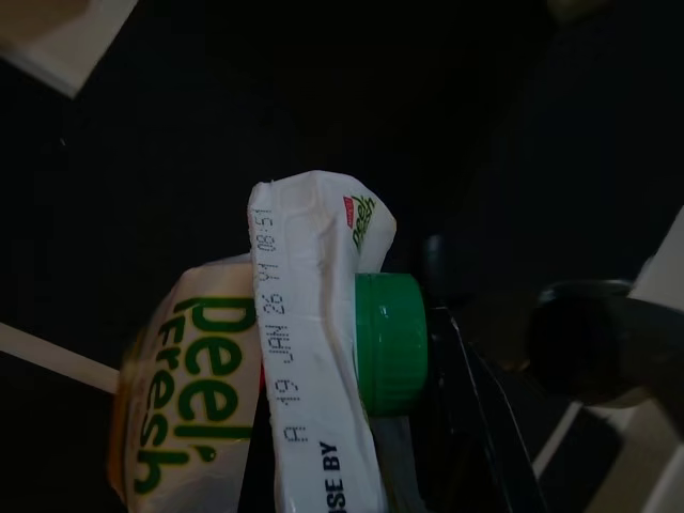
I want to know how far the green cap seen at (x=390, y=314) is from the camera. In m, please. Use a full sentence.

The estimated depth of the green cap seen at (x=390, y=314) from the camera is 0.08 metres.

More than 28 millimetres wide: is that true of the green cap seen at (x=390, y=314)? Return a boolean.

false

